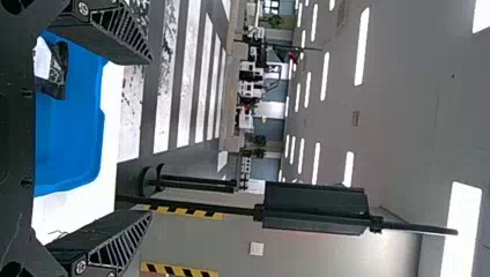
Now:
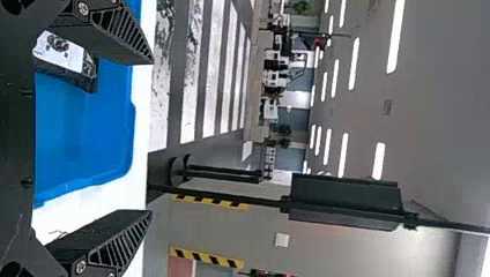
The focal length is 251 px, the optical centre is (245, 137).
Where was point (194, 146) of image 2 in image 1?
[168, 155]
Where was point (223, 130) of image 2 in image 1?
[198, 140]
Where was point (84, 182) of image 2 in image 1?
[49, 188]
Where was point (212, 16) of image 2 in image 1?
[187, 26]
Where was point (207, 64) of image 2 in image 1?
[182, 73]
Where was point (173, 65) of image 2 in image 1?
[147, 73]
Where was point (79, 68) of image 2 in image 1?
[45, 75]
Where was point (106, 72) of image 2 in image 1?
[75, 78]
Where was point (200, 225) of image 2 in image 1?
[173, 237]
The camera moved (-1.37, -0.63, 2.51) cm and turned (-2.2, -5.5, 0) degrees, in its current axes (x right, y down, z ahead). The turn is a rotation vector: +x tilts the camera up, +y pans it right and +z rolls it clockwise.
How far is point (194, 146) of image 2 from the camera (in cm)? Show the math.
Match in image 1: (168, 155)
Lens distortion: small
With the camera's turn undone = (168, 155) rotated by (2.2, 5.5, 0) degrees = (194, 145)
Shift in y = 145 - 146 = -1 px, too small to triangulate
Depth ~ 315.0 cm
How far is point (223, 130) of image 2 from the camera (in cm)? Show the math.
Match in image 1: (198, 140)
Lens distortion: small
With the camera's turn undone = (198, 140) rotated by (2.2, 5.5, 0) degrees = (223, 130)
Shift in x = 223 - 223 = 0 px, too small to triangulate
Depth ~ 450.0 cm
